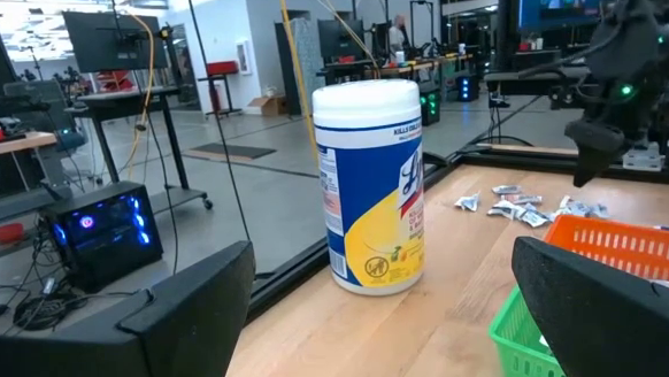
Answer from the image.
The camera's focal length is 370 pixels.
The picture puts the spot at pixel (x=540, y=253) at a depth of 0.09 m.
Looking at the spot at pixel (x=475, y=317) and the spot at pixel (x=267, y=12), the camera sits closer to the spot at pixel (x=475, y=317).
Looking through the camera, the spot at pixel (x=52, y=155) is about 1.69 m away.
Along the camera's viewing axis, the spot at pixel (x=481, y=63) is 4.51 m out.
